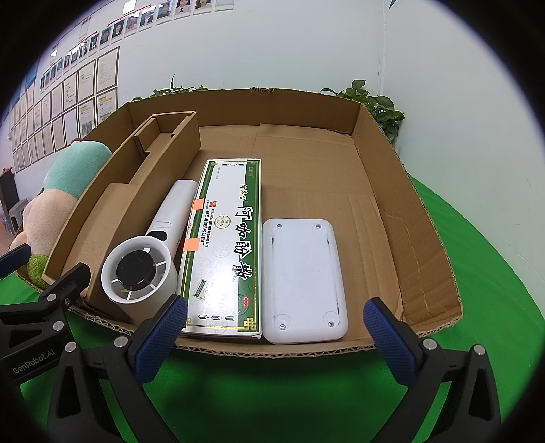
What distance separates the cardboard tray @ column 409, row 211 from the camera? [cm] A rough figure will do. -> About 18 cm.
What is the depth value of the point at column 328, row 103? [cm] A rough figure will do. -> About 29 cm.
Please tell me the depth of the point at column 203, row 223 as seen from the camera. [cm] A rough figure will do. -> About 16 cm.
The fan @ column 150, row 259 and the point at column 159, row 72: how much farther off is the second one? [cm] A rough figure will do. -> About 75 cm.
